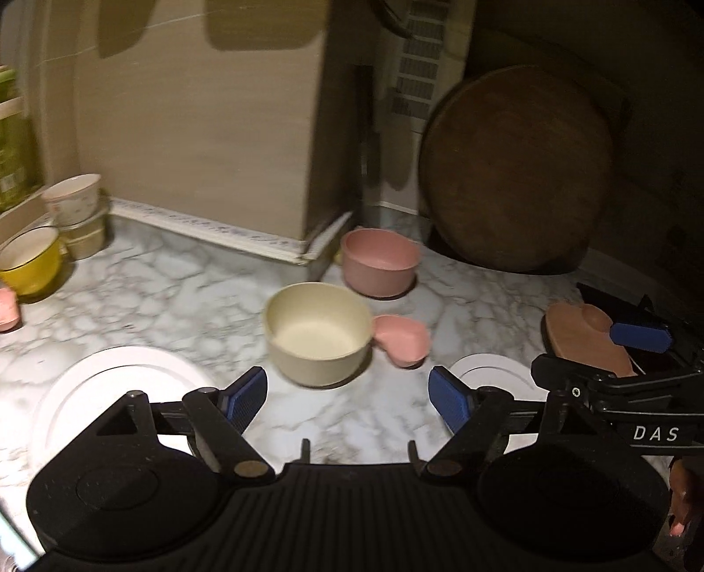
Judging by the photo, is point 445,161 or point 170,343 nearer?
point 170,343

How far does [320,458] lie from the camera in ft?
0.872

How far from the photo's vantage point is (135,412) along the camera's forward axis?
0.261ft

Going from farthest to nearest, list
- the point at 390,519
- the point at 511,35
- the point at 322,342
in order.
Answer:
the point at 511,35 > the point at 322,342 > the point at 390,519

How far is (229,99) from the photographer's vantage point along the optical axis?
1.052ft

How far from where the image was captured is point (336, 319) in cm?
38.3

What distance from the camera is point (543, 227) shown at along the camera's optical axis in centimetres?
51.4

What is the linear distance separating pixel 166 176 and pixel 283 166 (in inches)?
7.94

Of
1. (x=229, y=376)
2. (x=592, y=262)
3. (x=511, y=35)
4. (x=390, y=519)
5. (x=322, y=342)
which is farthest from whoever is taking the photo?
(x=592, y=262)

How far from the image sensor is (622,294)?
0.610 metres

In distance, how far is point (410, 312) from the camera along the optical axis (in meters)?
0.446

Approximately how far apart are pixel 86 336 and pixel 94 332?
0.042 ft

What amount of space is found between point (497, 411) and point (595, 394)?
73mm

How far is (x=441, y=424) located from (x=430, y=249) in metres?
0.368

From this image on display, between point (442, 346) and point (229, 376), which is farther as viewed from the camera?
point (442, 346)

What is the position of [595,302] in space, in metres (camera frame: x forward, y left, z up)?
(0.548, -0.515, -0.021)

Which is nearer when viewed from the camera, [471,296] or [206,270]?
[206,270]

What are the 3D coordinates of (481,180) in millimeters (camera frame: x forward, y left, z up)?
(472, -210, 179)

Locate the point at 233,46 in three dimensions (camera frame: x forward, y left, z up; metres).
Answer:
(0.280, 0.131, 0.280)

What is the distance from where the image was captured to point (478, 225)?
525 mm

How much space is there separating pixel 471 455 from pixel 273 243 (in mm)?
387

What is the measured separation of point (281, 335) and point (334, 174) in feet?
0.764

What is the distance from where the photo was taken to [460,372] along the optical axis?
0.353m
